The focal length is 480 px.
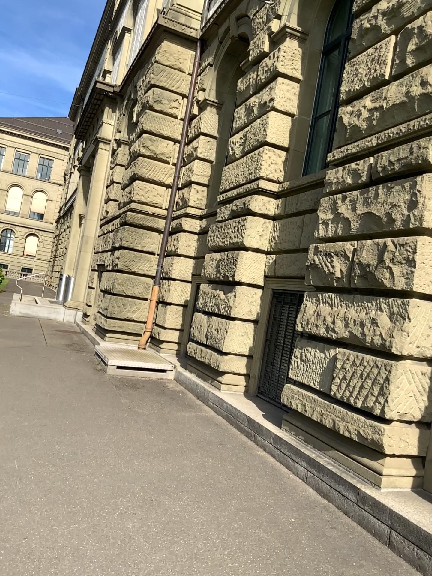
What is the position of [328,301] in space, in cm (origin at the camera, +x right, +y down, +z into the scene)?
(111, 19, 470)

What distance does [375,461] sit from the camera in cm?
389

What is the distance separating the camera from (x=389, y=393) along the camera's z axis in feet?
12.6

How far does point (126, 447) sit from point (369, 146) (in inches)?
146

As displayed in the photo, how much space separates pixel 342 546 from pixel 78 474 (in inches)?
79.2

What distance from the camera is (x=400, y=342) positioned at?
3805 mm

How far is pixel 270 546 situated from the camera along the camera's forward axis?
10.2 feet

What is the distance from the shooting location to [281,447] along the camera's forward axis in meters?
4.83

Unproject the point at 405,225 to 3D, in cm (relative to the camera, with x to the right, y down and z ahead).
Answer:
(156, -47, 395)

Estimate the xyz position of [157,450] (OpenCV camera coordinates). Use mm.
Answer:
(-547, 1594, 4543)

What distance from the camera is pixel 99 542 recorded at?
112 inches

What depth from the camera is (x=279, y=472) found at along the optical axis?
4496 millimetres

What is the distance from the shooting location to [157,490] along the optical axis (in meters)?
3.68

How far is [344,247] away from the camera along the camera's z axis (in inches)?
181

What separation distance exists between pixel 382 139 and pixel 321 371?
2.26m

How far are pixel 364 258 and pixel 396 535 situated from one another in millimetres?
2198
